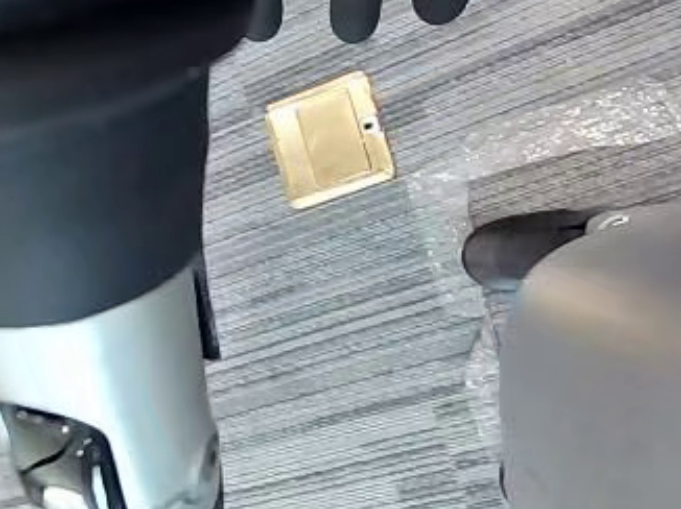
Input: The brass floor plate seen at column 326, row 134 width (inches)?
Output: about 4.3 in
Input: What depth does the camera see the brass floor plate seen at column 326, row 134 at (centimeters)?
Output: about 63.8 cm
